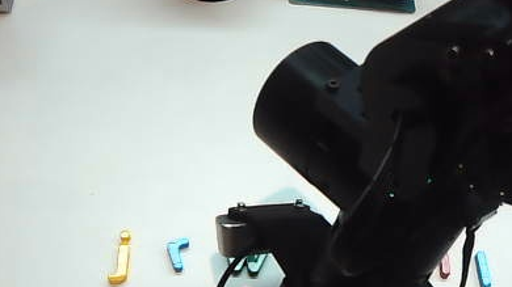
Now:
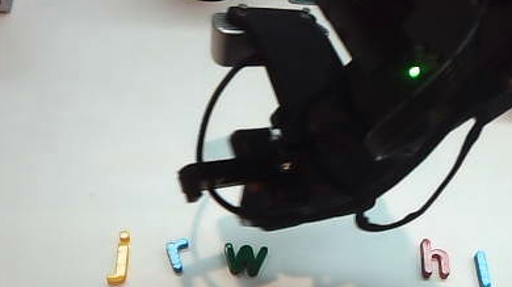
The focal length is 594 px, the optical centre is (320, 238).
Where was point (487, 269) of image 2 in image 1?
[488, 269]
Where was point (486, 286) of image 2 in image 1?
[486, 286]
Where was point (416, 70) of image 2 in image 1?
moved
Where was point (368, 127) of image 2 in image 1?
moved
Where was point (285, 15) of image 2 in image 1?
moved
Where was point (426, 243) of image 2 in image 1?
hidden
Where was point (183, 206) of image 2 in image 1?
[183, 206]
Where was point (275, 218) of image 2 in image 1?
moved
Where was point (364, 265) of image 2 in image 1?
hidden
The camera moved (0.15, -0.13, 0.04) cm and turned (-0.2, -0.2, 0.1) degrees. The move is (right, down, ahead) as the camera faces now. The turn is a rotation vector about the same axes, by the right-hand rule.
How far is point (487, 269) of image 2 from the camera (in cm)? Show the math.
Same point in image 1: (488, 269)
Lens distortion: small
Corrected for the turn = (488, 269) rotated by (0.2, 0.2, -0.1) degrees = (490, 267)
Disparity in x = 490 − 487 = 3 px, too small to triangulate
Estimated depth ≈ 46.5 cm
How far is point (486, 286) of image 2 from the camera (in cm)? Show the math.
Same point in image 1: (486, 286)
Lens distortion: small
Corrected for the turn = (486, 286) rotated by (0.2, 0.2, -0.1) degrees = (488, 284)
Disparity in x = 488 − 486 = 2 px, too small to triangulate
Estimated depth ≈ 45.7 cm
